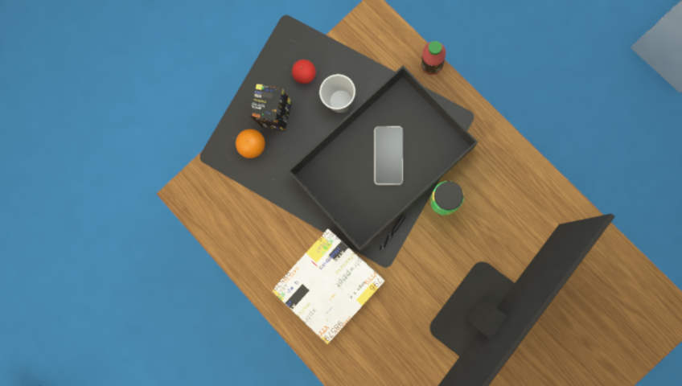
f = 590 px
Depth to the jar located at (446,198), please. About 1.33 m
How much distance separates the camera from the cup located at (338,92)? About 1.51 m
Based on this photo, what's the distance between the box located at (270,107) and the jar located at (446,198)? About 0.46 m
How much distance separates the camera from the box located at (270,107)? About 1.40 m
